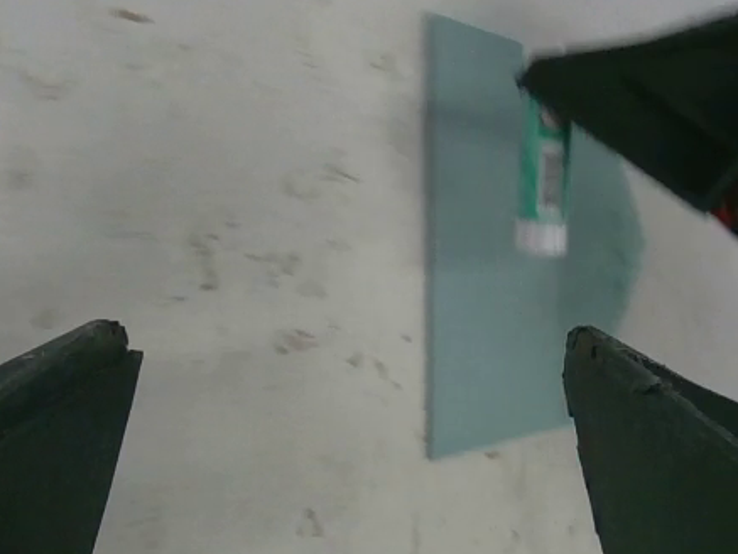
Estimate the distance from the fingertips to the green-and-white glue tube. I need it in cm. 16.0 centimeters.
